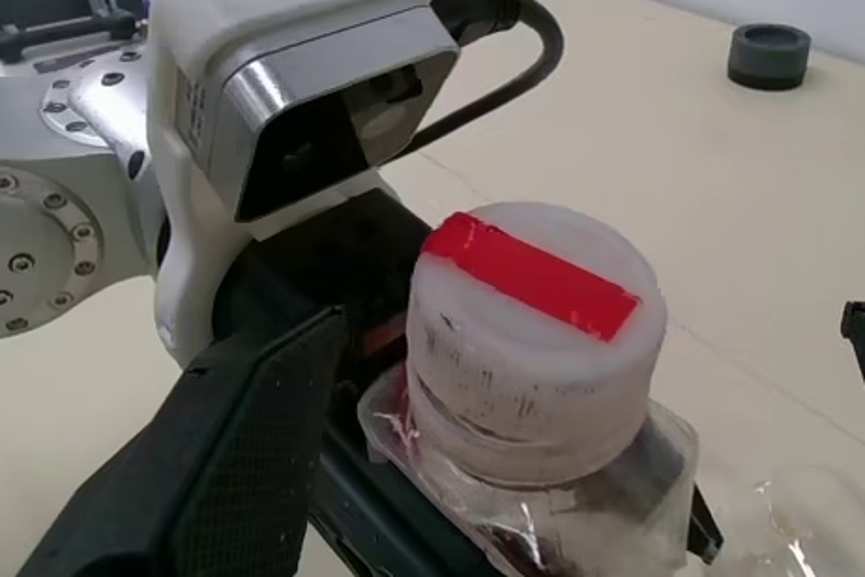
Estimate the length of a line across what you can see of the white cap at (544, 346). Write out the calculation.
Actual size ~ 3.8 cm
Edge pixels: (408, 328), (656, 361)
Apparent size = sqrt((656 - 408)**2 + (361 - 328)**2) = 250 px
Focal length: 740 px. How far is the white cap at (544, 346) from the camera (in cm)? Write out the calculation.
Distance from the camera = focal length * actual size / apparent size = 740 * 3.8 / 250 = 11.2 cm
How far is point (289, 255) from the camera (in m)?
0.15
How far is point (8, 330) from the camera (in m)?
0.20
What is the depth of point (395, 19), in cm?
11.9
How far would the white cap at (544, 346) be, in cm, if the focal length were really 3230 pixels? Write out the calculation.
Distance from the camera = focal length * actual size / apparent size = 3230 * 3.8 / 250 = 49.1 cm
